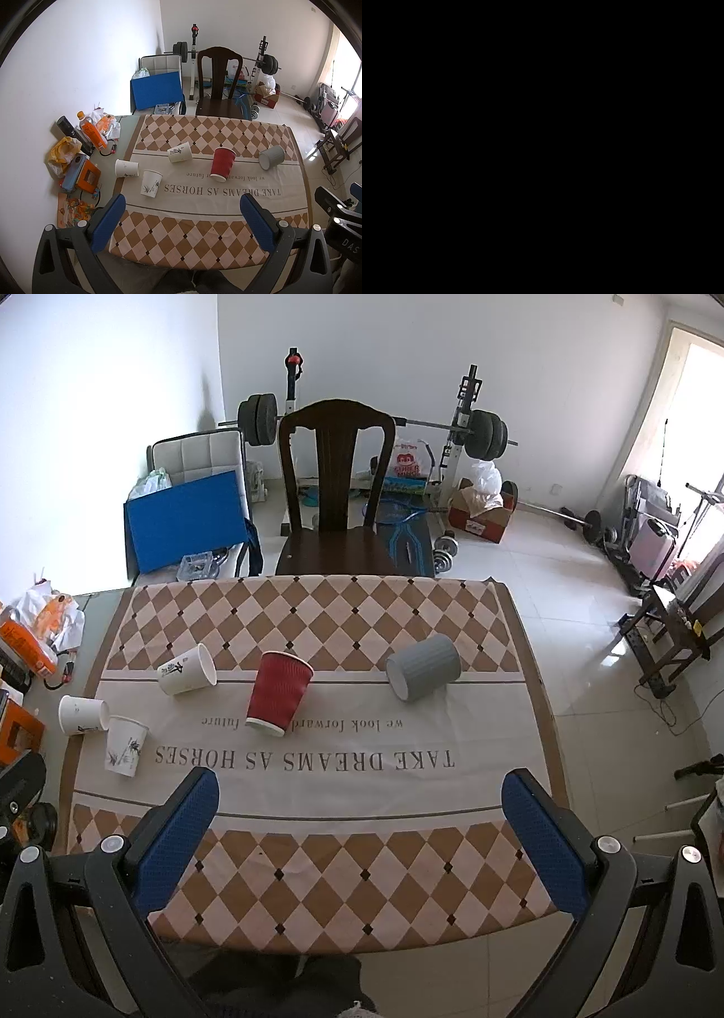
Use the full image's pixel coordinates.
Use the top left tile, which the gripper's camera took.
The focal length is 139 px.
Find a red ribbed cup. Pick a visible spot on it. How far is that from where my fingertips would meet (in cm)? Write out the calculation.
Where the fingertips would meet: at (181, 189), depth: about 13.1 cm
Red ribbed cup: at (222, 163), depth: about 48.4 cm
Forward = object depth - fingertip depth = 48.4 - 13.1 = 35.3 cm
Right of the fingertips: about 14.5 cm
Down from the fingertips: about 0.3 cm
Distance = sqrt(forward^2 + right^2 + down^2) = sqrt(35.3^2 + 14.5^2 + 0.3^2) = 38.2 cm
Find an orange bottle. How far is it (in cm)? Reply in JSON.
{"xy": [91, 131], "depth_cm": 50.3}
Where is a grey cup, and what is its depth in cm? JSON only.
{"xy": [271, 157], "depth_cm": 47.6}
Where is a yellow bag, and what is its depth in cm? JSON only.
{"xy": [63, 149], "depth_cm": 42.6}
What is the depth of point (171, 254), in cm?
37.8
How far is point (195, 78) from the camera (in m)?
2.151
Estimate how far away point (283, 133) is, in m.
0.641
